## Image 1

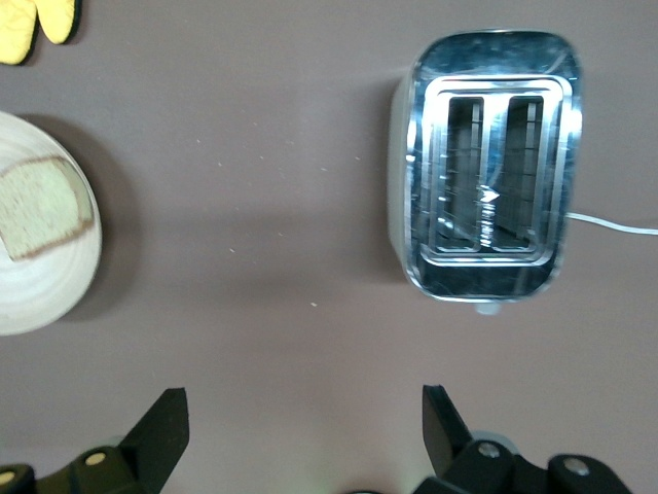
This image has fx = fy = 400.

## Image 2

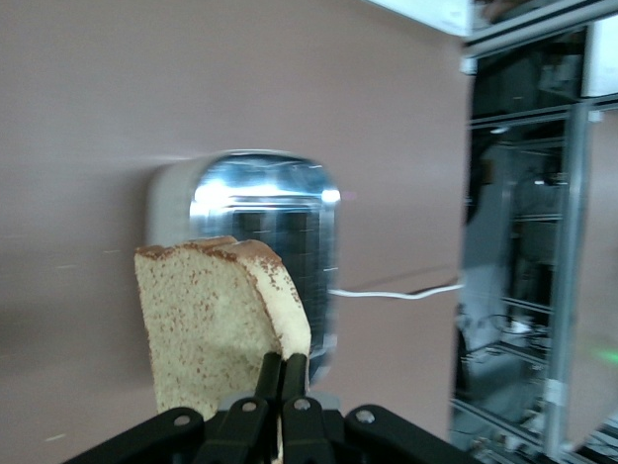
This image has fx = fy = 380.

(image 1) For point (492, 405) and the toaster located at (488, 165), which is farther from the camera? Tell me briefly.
Depth comparison of point (492, 405) and the toaster located at (488, 165): the farther is point (492, 405).
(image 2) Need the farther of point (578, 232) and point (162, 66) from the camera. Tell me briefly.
For point (578, 232) versus point (162, 66), the deeper object is point (578, 232).
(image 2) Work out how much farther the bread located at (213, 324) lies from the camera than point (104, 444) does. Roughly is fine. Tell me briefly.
Along the optical axis, the bread located at (213, 324) is offset behind point (104, 444) by 8cm.
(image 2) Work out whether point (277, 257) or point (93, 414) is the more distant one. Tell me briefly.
Comparing point (93, 414) and point (277, 257), the more distant object is point (93, 414).
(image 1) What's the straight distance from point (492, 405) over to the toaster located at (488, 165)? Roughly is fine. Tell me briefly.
Between point (492, 405) and the toaster located at (488, 165), the distance is 42cm.
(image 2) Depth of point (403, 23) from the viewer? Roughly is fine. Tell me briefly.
Relative to the camera, point (403, 23) sits at a depth of 68cm.
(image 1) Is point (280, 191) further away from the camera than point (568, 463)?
Yes.
